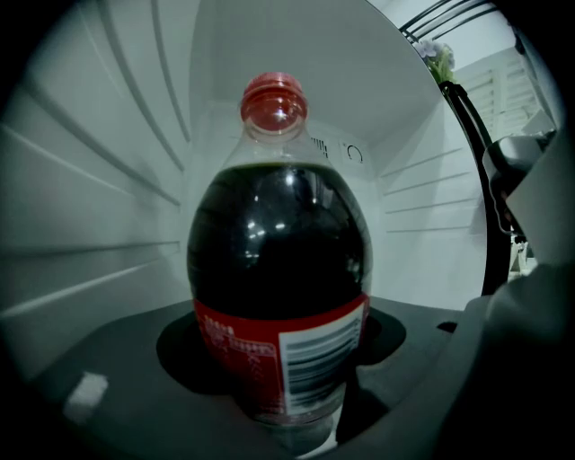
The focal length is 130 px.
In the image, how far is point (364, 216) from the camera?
25.7 centimetres

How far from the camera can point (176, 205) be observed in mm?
118

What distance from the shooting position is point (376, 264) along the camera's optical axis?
0.26 metres

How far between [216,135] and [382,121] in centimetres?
30.8

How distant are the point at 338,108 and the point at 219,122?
0.21 metres

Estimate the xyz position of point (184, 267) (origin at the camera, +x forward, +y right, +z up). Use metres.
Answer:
(0.130, -0.117, -0.046)

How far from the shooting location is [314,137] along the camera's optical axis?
22.0 cm

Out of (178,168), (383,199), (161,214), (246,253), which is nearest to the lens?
(246,253)

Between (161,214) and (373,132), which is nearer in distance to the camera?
(161,214)

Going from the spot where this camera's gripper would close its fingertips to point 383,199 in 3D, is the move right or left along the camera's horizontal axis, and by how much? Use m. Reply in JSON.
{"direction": "right", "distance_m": 0.202}

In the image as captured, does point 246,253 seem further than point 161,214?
No

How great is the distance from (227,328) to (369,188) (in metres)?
0.33

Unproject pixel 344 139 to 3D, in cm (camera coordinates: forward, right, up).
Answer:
(25.1, 12.5, 19.1)

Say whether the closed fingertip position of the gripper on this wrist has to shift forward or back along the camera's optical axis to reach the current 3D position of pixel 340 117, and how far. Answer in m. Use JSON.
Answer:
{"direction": "forward", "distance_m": 0.102}

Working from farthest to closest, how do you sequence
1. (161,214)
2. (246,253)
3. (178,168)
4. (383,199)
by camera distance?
(383,199)
(178,168)
(161,214)
(246,253)

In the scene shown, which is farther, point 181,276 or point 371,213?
point 371,213

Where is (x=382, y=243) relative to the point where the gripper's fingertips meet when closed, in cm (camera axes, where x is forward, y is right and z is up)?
(15.2, 20.2, 1.9)

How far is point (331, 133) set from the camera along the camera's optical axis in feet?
0.78

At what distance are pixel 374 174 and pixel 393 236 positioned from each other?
147mm

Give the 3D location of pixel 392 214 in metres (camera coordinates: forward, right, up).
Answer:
(0.240, 0.218, 0.027)

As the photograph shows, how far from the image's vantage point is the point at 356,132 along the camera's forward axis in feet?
0.81

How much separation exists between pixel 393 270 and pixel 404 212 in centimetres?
12.3

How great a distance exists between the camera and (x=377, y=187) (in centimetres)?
26.6

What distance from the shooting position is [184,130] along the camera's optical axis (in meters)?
0.11

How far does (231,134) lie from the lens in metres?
0.17

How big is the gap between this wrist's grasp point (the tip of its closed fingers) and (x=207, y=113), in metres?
0.26

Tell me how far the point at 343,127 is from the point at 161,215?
1.112ft
